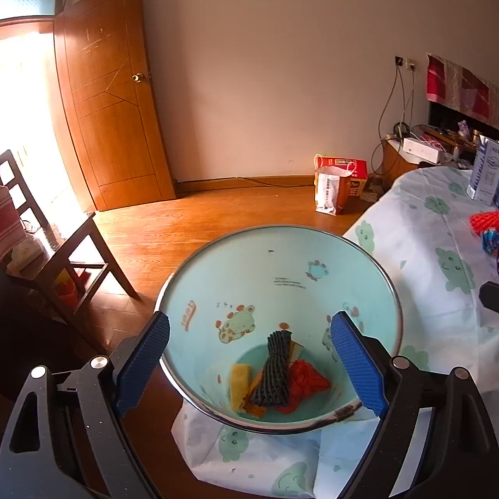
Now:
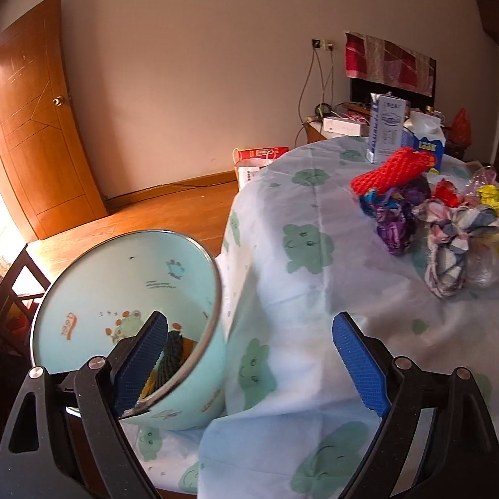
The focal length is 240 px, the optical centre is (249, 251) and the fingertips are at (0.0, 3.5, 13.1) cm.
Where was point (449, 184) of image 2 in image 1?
out of view
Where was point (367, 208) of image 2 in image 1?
[485, 244]
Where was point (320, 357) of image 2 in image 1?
[475, 360]
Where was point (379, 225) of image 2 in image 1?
out of view
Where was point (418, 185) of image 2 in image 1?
out of view
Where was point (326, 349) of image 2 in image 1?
[478, 354]
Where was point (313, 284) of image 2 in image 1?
[467, 303]
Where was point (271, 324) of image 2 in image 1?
[428, 333]
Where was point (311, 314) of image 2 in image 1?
[466, 326]
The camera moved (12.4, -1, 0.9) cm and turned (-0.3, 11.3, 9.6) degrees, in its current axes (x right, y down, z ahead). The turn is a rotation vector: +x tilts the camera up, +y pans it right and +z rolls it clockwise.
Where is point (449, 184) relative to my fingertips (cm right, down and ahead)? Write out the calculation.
Same point in image 1: out of view, so can't triangulate
Estimated depth ~ 17.5 cm
Right of the camera ~ 20.6 cm
Down from the camera ~ -6.9 cm
Offset = (right, down, depth) - fingertips = (20.6, -6.9, 17.5) - (0.0, 3.5, 13.1) = (20.6, -10.4, 4.4) cm
Between the fingers? no
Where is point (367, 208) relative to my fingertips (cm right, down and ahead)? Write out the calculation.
Same point in image 1: (485, 244)
Lens distortion: too large to triangulate
Estimated depth ~ 22.9 cm
Right of the camera ~ 12.5 cm
Down from the camera ~ -4.5 cm
Offset = (right, down, depth) - fingertips = (12.5, -4.5, 22.9) - (0.0, 3.5, 13.1) = (12.5, -8.0, 9.8) cm
Between the fingers? no
